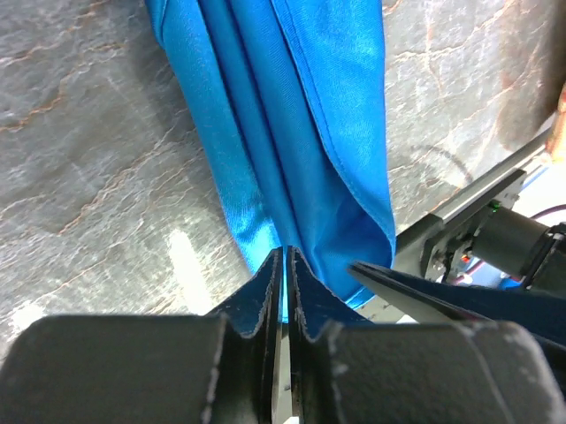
the bright blue napkin seen at (301, 116) depth estimate: 0.132 metres
Distance (the bright blue napkin seen at (301, 116), the table seen at (89, 159)): 0.075 metres
line length pixel (180, 159) to pixel (29, 295): 0.069 metres
dist pixel (356, 173) to pixel (109, 223): 0.103 metres
